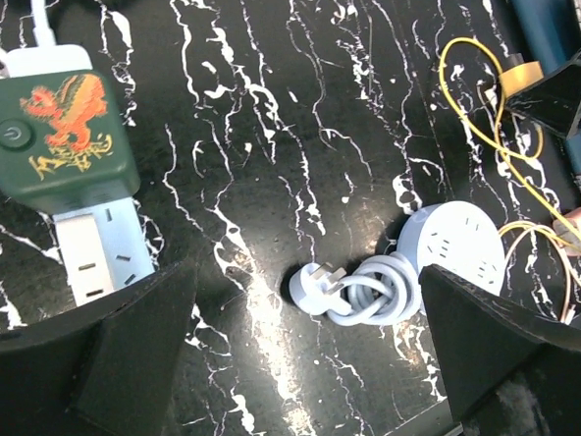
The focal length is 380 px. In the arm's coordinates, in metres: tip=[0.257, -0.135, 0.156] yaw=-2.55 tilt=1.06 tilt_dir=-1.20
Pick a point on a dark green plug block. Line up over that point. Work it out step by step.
Dark green plug block: pixel (66, 157)
Going straight down, the gripper lands at: (239, 276)
Gap right in the image: about -0.099 m
Gap up in the image: about 0.051 m
Image right, in the arm's axes = (cos(yaw), sin(yaw)) = (cos(-2.55), sin(-2.55)) = (-0.830, -0.558)
Image up, in the arm's axes = (-sin(yaw), cos(yaw)) = (0.558, -0.830)
Move = gap right * image right + gap up * image up = -0.099 * (-0.830, -0.558) + 0.051 * (0.558, -0.830) = (0.111, 0.013) m
New position = tip + move = (0.257, -0.135) + (0.111, 0.013) = (0.368, -0.122) m
Distance to move = sqrt(0.111^2 + 0.013^2) = 0.112 m
Lined up before the move (within 0.02 m)? 0.112 >= 0.02, so no
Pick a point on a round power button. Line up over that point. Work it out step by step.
Round power button: pixel (16, 135)
Going straight down, the gripper lands at: (239, 276)
Gap right in the image: about -0.120 m
Gap up in the image: about 0.059 m
Image right, in the arm's axes = (cos(yaw), sin(yaw)) = (cos(-2.55), sin(-2.55)) = (-0.830, -0.558)
Image up, in the arm's axes = (-sin(yaw), cos(yaw)) = (0.558, -0.830)
Move = gap right * image right + gap up * image up = -0.120 * (-0.830, -0.558) + 0.059 * (0.558, -0.830) = (0.133, 0.018) m
New position = tip + move = (0.257, -0.135) + (0.133, 0.018) = (0.390, -0.117) m
Distance to move = sqrt(0.133^2 + 0.018^2) = 0.134 m
Lined up before the move (within 0.02 m)? 0.134 >= 0.02, so no
